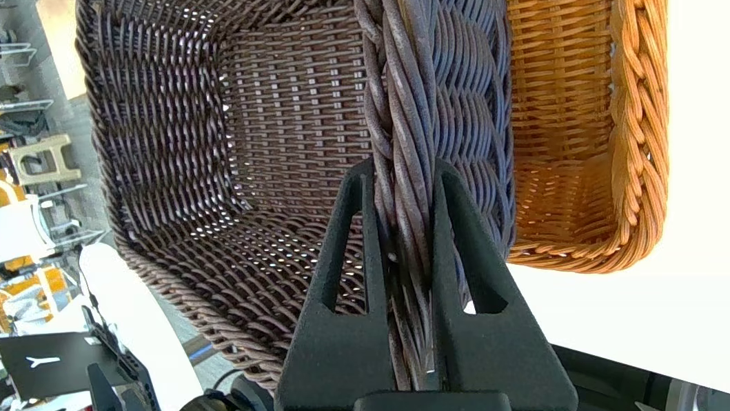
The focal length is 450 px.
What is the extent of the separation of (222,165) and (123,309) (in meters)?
0.950

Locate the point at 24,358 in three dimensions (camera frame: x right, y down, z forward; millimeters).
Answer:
(-851, 383, 1097)

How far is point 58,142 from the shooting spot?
434.6 cm

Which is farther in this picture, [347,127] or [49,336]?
[49,336]

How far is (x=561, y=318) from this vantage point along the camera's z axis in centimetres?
31.3

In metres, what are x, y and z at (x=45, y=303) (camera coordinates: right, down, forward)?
(-3.504, 1.069, 4.806)

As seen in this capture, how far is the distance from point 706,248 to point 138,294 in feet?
3.516

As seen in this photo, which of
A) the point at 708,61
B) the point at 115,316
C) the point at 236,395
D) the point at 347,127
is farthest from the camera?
the point at 115,316

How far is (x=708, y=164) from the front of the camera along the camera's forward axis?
10.01 inches

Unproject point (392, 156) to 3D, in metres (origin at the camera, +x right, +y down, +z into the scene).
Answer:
(0.007, -0.014, 0.123)

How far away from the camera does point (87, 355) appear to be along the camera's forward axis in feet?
3.872

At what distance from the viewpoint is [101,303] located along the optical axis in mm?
1248

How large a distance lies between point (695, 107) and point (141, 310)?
1105 mm

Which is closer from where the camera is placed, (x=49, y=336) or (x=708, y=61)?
(x=708, y=61)

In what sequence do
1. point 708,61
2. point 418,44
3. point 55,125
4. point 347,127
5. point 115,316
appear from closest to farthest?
point 418,44, point 708,61, point 347,127, point 115,316, point 55,125

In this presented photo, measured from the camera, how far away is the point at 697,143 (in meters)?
0.255

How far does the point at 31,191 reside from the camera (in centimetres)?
438.2

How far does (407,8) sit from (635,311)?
25.9 centimetres

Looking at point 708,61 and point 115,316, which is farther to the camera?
point 115,316

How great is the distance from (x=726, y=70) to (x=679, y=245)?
10.1 cm

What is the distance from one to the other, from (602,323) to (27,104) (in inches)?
217.49

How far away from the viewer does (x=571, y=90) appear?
0.261 meters

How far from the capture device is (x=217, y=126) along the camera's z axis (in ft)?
1.191
